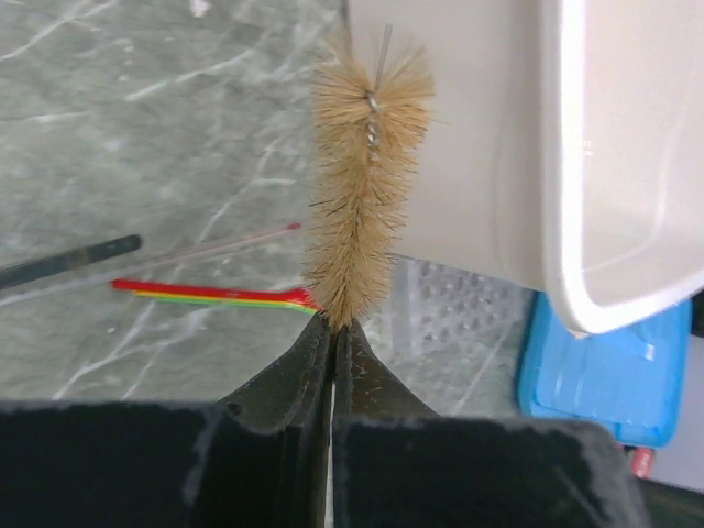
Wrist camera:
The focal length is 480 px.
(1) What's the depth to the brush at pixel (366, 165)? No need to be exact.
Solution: It's 13 centimetres away.
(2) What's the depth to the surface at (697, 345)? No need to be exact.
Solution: It's 73 centimetres away.
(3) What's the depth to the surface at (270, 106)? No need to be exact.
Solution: It's 30 centimetres away.
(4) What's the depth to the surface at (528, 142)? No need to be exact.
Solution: It's 21 centimetres away.
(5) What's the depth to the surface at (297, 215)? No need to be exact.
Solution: It's 32 centimetres away.
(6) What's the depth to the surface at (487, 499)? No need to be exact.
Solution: It's 3 centimetres away.
